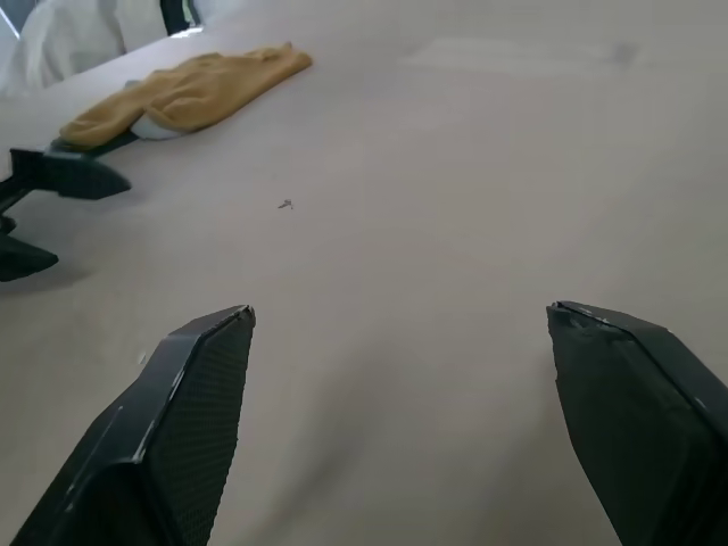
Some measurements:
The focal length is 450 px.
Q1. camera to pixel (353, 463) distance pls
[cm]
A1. Somewhere near 11.3 cm.

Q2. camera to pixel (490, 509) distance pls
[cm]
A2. Somewhere near 8.4 cm.

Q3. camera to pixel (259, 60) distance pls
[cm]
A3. Somewhere near 42.3 cm.

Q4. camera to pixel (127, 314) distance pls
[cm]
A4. Somewhere near 19.9 cm.

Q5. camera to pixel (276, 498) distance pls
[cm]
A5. Somewhere near 10.9 cm.

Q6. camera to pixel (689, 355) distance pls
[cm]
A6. Somewhere near 6.6 cm.

